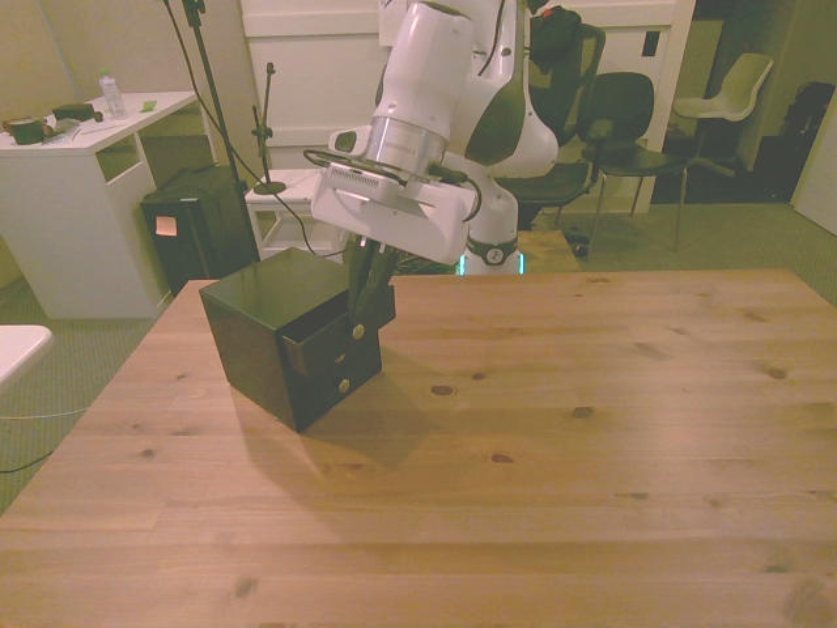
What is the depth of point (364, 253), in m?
0.582
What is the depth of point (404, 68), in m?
0.515
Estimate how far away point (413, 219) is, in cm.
54.0
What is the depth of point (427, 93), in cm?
51.6
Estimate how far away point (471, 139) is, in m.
0.608
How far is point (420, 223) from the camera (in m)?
0.536
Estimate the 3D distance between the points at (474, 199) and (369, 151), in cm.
12.3
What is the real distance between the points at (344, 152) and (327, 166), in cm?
3.3
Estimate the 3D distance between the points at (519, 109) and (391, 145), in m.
0.179
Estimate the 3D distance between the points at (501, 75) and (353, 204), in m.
0.256
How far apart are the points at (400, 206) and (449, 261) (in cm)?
8.2
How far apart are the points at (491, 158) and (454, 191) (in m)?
0.127
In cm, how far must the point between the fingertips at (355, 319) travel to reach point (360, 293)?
3.6
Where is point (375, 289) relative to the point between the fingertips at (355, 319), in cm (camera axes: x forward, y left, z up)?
-1.4, -2.6, 3.5
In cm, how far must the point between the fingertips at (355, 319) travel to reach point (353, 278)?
5.0
